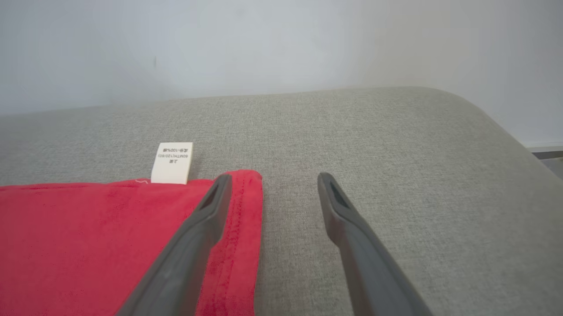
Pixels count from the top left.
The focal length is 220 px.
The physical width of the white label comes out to 2.6 centimeters.
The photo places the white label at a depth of 15.8 centimeters.
